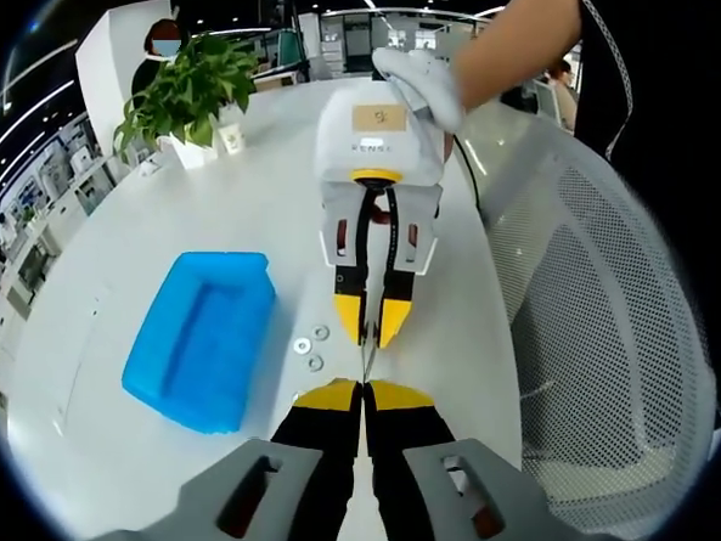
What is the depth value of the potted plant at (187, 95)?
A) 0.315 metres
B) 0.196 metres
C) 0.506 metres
A
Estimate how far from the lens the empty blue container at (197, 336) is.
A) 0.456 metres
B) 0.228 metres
B
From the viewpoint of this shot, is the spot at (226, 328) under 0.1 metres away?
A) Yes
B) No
B
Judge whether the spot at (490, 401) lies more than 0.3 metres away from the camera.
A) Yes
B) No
B
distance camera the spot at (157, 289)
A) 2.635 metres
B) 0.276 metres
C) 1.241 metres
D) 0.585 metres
B
